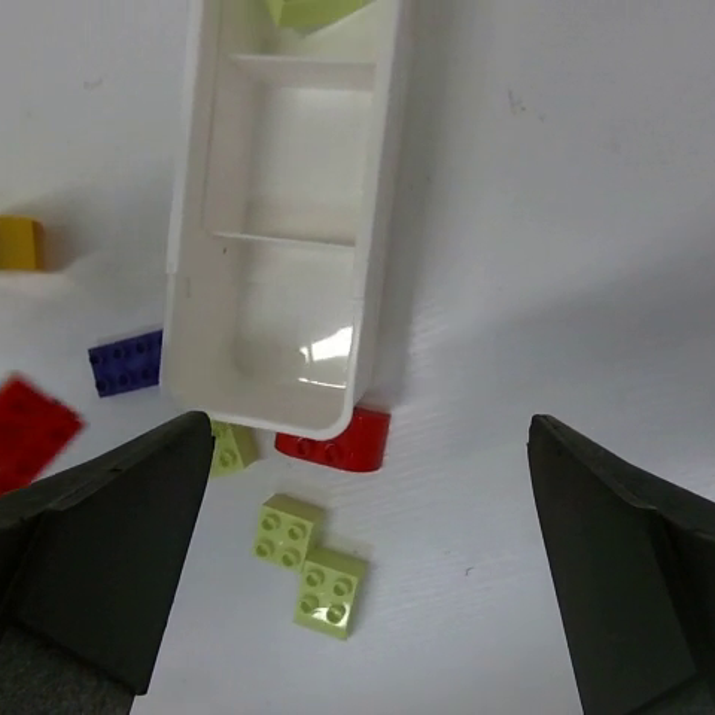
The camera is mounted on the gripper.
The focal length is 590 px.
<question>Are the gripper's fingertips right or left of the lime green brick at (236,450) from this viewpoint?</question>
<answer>right</answer>
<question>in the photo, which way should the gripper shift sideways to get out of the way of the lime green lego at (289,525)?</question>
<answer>right</answer>
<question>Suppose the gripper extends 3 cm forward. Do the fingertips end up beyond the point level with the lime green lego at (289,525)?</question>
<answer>no</answer>
